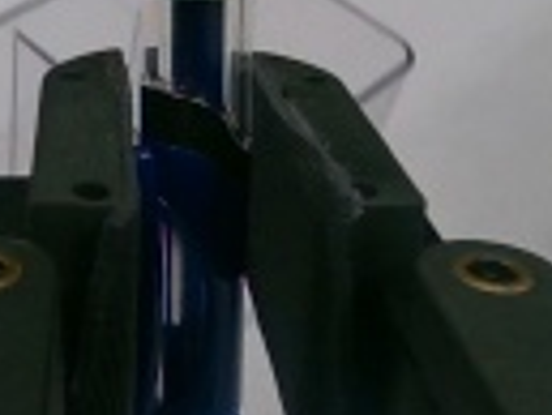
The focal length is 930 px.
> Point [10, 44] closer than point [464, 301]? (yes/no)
no
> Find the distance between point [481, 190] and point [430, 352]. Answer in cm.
27.5
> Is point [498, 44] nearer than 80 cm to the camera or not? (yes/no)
yes
